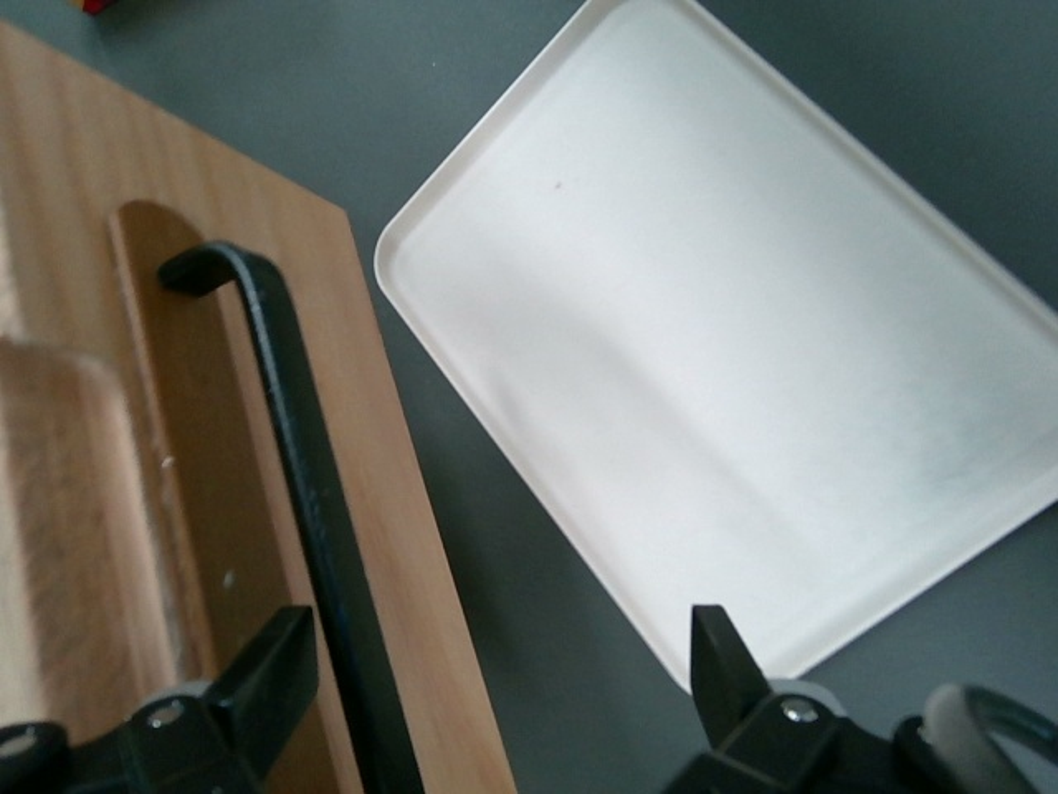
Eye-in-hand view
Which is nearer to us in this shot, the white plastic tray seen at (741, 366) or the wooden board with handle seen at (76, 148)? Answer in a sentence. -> Of the white plastic tray seen at (741, 366) and the wooden board with handle seen at (76, 148), the one in front from the camera's view is the wooden board with handle.
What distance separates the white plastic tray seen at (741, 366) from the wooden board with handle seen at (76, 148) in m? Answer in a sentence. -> Measured in 3D, the distance from the white plastic tray seen at (741, 366) to the wooden board with handle seen at (76, 148) is 0.315 meters.
